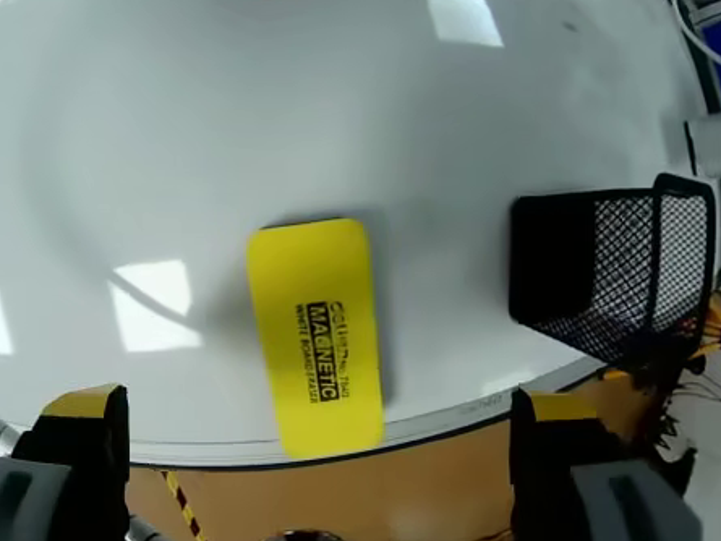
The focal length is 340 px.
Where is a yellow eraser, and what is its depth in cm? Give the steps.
Location: (308, 271)
Endpoints: (263, 345), (374, 331)
Size in pixels = sqrt((374 - 263)^2 + (345 - 331)^2) = 112 px
True size ≈ 4.7 cm
Distance from the camera = focal length * true size / size in pixels = 340 * 4.7 / 112 = 14.3 cm
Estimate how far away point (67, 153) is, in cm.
14.6
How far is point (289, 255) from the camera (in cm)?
13.5
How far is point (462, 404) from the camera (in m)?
0.173
